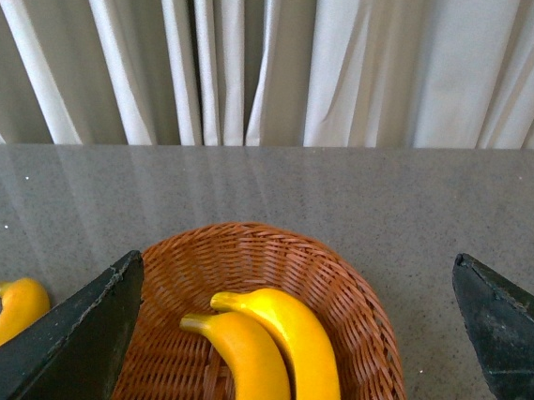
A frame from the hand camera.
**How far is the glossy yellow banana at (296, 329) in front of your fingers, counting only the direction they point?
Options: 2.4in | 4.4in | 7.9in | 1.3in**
4.4in

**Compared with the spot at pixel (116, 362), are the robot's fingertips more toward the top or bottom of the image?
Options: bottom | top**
top

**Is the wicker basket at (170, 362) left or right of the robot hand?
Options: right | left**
left

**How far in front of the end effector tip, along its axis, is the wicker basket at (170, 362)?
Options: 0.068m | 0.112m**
0.112m

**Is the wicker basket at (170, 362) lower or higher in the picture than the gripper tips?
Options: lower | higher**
lower

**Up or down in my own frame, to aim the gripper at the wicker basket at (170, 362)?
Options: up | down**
down

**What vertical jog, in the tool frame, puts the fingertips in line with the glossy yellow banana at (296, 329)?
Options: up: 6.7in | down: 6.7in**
down: 6.7in

